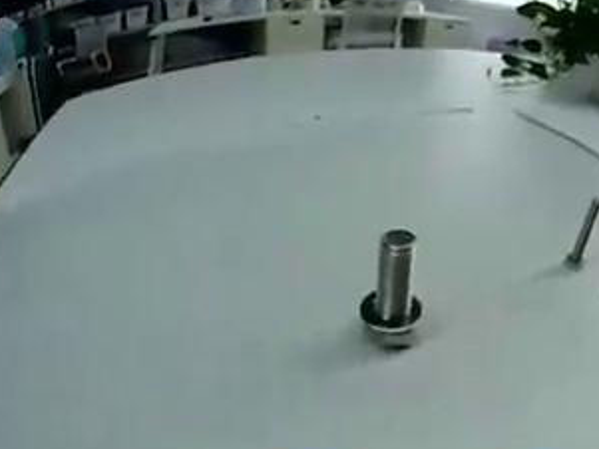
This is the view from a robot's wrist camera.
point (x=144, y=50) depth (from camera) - 423.0cm.
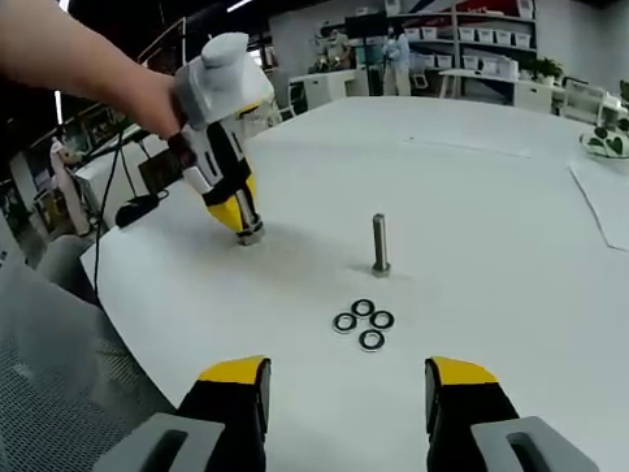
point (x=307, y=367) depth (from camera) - 18.5cm.
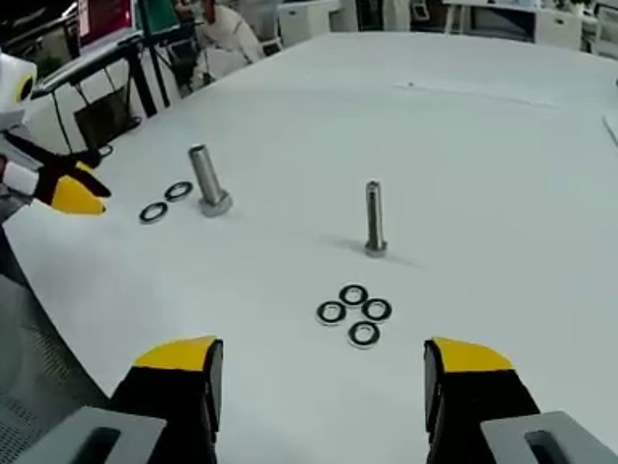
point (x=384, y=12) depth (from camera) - 349.8cm.
